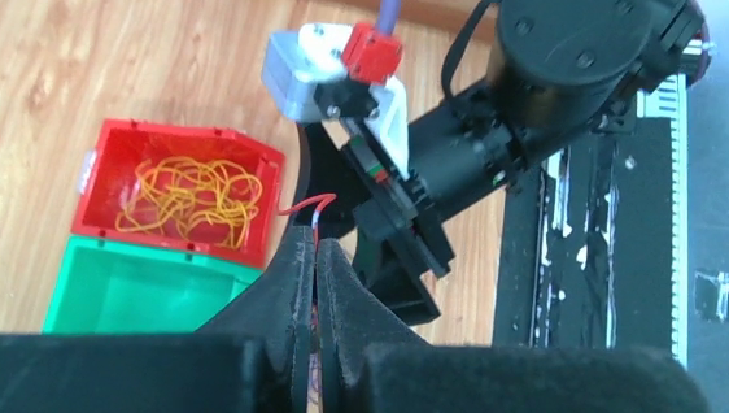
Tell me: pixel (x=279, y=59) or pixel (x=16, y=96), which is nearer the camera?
pixel (x=279, y=59)
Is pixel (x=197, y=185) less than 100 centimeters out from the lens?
yes
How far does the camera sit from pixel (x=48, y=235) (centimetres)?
59.3 centimeters
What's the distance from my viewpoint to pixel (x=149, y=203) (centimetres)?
58.0 centimeters
